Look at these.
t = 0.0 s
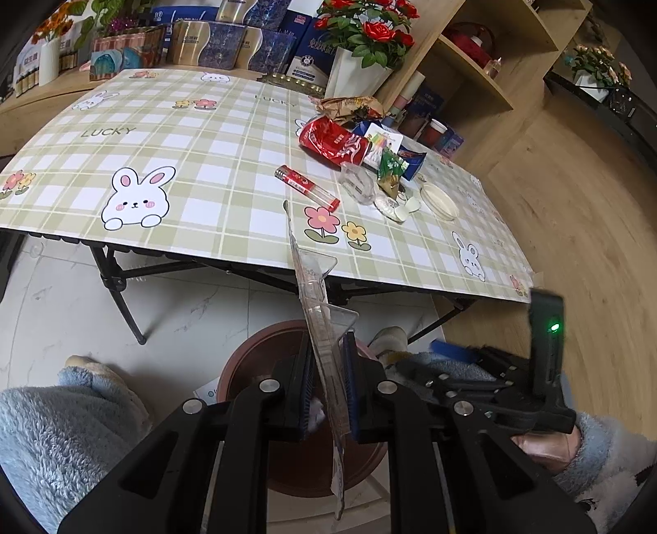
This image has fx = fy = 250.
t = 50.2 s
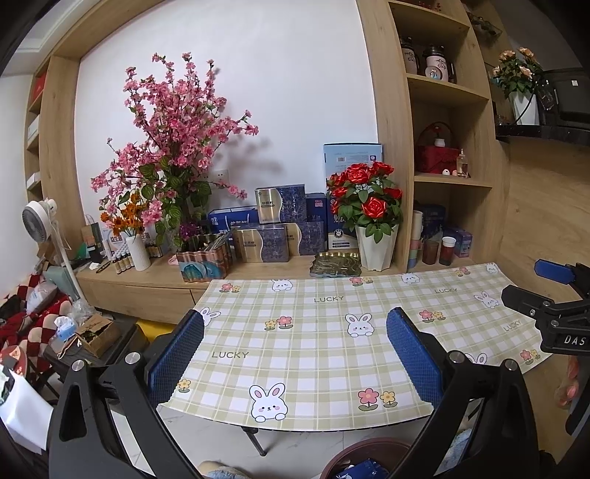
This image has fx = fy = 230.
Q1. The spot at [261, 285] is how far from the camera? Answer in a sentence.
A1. The distance from the camera to the spot at [261, 285] is 31.7in.

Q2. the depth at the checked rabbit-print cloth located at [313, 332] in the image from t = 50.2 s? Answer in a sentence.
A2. From the lens, the checked rabbit-print cloth located at [313, 332] in the image from t = 50.2 s is about 22.2in away.

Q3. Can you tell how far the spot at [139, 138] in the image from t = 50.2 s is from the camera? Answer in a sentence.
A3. Seen from the camera, the spot at [139, 138] in the image from t = 50.2 s lies at a depth of 41.1in.

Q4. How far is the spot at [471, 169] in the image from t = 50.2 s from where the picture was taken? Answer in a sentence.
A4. Measured from the camera, the spot at [471, 169] in the image from t = 50.2 s is 30.4in away.

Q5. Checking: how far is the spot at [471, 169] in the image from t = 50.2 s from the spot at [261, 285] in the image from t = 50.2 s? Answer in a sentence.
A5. In the real scene, the spot at [471, 169] in the image from t = 50.2 s and the spot at [261, 285] in the image from t = 50.2 s are separated by 41.9in, point to point.

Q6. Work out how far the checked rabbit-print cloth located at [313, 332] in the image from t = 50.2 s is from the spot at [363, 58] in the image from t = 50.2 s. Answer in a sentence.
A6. The checked rabbit-print cloth located at [313, 332] in the image from t = 50.2 s and the spot at [363, 58] in the image from t = 50.2 s are 48.7in apart.

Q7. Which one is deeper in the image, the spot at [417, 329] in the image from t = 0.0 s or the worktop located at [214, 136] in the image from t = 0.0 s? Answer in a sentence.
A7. As for the worktop located at [214, 136] in the image from t = 0.0 s and the spot at [417, 329] in the image from t = 0.0 s, the farther away is the spot at [417, 329] in the image from t = 0.0 s.

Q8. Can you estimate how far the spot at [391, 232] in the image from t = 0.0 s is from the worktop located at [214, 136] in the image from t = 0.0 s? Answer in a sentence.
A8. Between the worktop located at [214, 136] in the image from t = 0.0 s and the spot at [391, 232] in the image from t = 0.0 s, the distance is 10.8in.

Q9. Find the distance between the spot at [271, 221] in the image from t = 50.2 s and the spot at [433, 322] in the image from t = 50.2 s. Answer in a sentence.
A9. The actual distance between the spot at [271, 221] in the image from t = 50.2 s and the spot at [433, 322] in the image from t = 50.2 s is close to 30.0in.

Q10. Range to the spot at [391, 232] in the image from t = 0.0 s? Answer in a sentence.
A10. The estimated depth of the spot at [391, 232] in the image from t = 0.0 s from the camera is 12.5in.

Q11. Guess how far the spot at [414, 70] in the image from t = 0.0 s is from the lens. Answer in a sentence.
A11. From the lens, the spot at [414, 70] in the image from t = 0.0 s is about 20.1in away.

